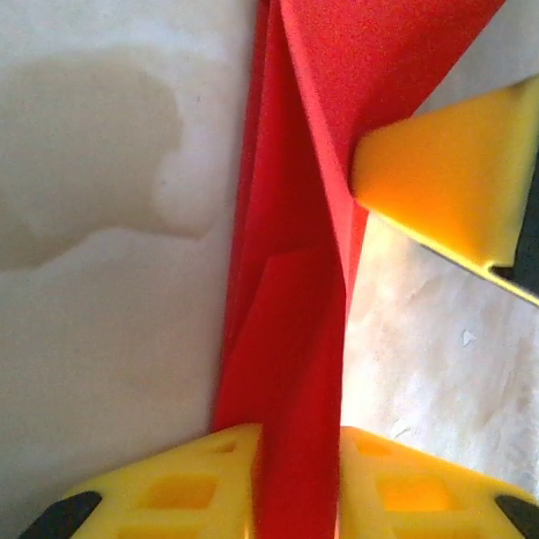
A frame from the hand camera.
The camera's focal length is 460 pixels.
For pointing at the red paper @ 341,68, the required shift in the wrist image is up.
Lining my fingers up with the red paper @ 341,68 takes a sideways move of 0.8 cm right.
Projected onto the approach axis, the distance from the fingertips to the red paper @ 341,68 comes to 3.1 cm.
